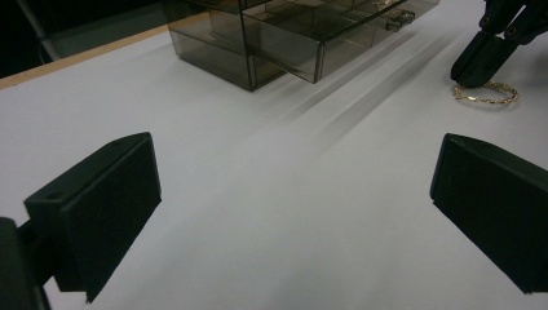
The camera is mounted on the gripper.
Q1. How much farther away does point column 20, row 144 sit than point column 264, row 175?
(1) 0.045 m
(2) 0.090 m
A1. 1

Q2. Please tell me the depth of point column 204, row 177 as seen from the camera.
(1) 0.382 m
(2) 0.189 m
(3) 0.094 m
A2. 2

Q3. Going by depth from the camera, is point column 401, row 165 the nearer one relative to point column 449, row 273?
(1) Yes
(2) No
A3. 2

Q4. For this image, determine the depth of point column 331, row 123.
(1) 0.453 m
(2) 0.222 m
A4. 2

